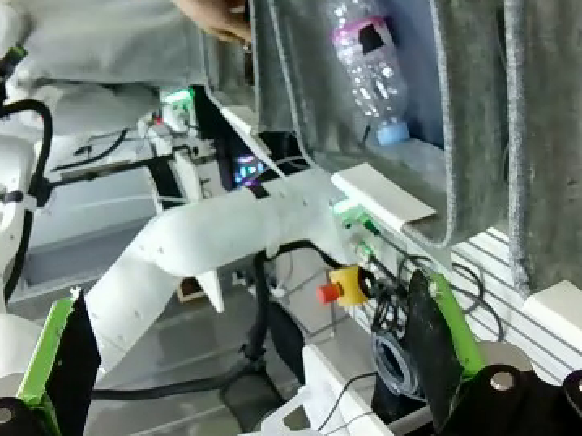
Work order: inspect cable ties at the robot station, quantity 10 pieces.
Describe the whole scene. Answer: A gripper with black and bright green fingers is in the foreground, with grey felt compartments holding a clear plastic bottle nearby. White robot arms, cables and a red and yellow button are also in view. Part of a person's hand shows at the top.
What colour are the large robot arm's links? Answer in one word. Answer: White
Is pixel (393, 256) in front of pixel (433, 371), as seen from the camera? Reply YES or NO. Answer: NO.
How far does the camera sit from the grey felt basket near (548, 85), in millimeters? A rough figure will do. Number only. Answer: 331
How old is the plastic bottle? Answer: The photo can't show how old the bottle is.
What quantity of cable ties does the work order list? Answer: 10 pieces
